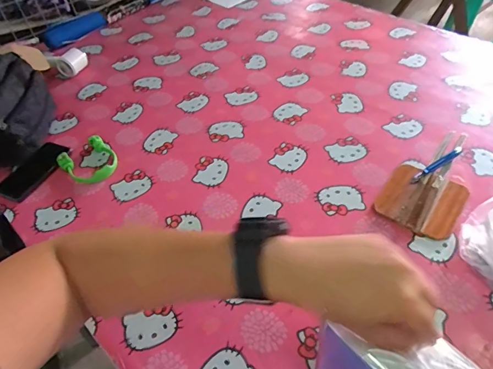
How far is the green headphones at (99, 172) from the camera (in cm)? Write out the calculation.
Edge pixels: (68, 174), (112, 149)
Physical size parallel to the image plane ≈ 11.1 cm
Size in the image = √((112 − 68)² + (174 − 149)²) = 51 px
Focal length ≈ 380 px
Distance = focal length × physical size / size in the image = 380 × 11.1 / 51 = 82.7 cm
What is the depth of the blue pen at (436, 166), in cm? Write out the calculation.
Edge pixels: (410, 182), (462, 148)
Physical size parallel to the image plane ≈ 9.7 cm
Size in the image = √((462 − 410)² + (182 − 148)²) = 62 px
Distance = focal length × physical size / size in the image = 380 × 9.7 / 62 = 59.5 cm
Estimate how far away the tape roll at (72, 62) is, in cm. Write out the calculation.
Edge pixels: (59, 72), (85, 53)
Physical size parallel to the image plane ≈ 9.5 cm
Size in the image = √((85 − 59)² + (72 − 53)²) = 32 px
Distance = focal length × physical size / size in the image = 380 × 9.5 / 32 = 112.8 cm
